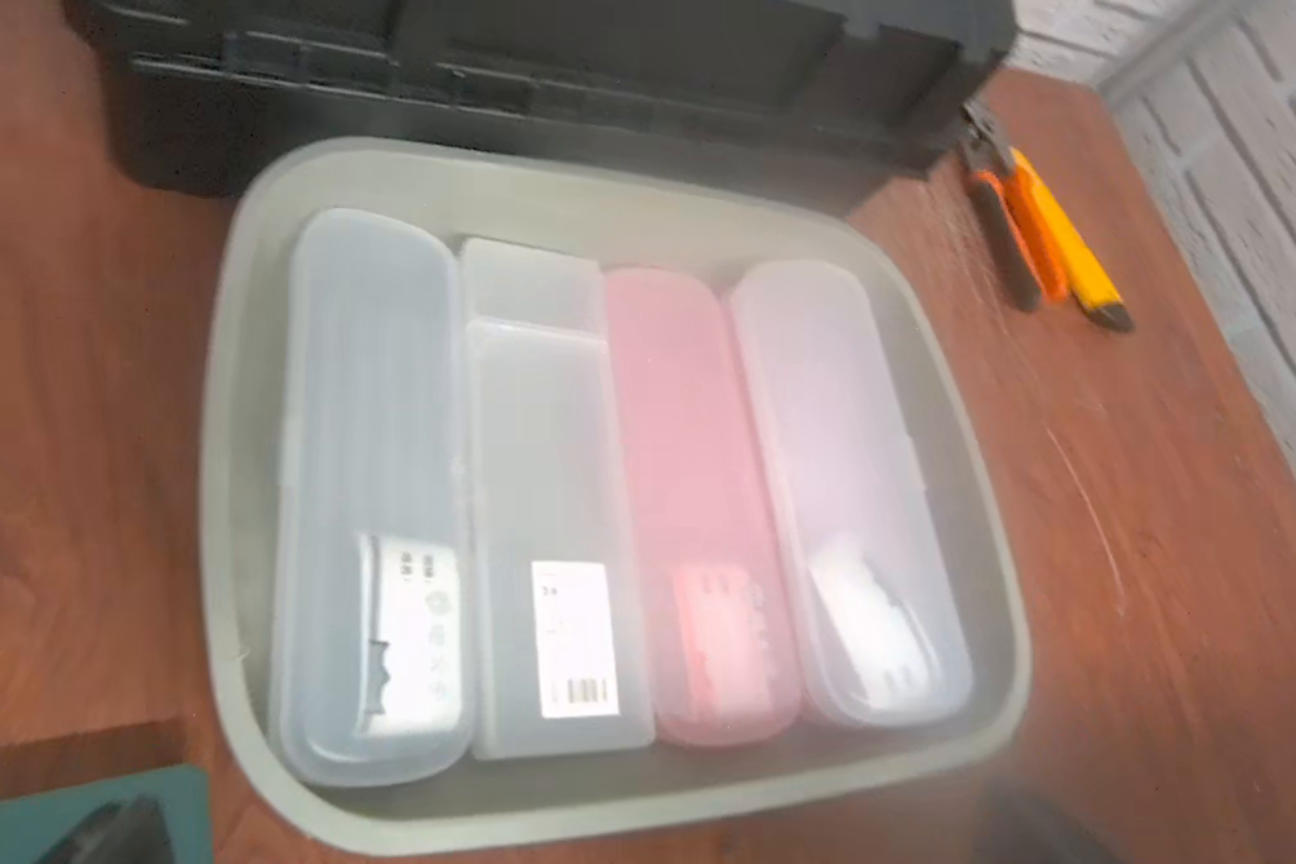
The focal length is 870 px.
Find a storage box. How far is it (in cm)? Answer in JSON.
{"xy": [602, 216], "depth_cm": 43.9}
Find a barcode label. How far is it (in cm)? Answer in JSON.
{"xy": [567, 586], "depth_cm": 35.4}
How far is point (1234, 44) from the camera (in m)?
0.744
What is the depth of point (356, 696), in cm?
30.4
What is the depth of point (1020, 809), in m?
0.088
